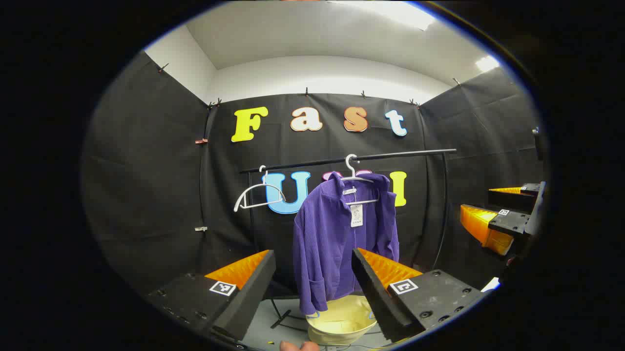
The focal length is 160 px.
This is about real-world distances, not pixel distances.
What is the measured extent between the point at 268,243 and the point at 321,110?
3.909 feet

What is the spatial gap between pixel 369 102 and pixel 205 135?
1.410 m

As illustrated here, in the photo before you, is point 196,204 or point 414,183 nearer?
point 196,204

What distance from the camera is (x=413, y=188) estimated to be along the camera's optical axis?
1.044 metres

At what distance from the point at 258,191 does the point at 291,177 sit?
258 mm

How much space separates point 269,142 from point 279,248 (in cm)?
87.2

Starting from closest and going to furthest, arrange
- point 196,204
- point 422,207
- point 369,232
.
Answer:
1. point 369,232
2. point 196,204
3. point 422,207

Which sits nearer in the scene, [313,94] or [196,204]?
[196,204]

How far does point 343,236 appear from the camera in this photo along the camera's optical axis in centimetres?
50.1

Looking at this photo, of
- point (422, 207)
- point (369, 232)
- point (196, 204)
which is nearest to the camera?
point (369, 232)

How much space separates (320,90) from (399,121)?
2.426ft

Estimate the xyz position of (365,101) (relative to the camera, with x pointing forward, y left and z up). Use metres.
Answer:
(1.135, -0.459, 0.741)

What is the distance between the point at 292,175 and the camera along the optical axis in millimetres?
1025

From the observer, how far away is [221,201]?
1.008 metres

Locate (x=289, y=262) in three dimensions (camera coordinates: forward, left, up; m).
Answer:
(0.990, 0.167, -0.714)

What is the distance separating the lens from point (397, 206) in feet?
3.388

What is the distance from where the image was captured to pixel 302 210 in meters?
0.479

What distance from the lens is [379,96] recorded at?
3.825 feet

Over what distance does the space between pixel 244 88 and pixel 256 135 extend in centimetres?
62.7

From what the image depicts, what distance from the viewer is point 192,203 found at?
0.842m

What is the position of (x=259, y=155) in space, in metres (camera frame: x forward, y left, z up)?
(1.047, 0.372, 0.176)

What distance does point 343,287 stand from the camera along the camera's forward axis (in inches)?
21.15
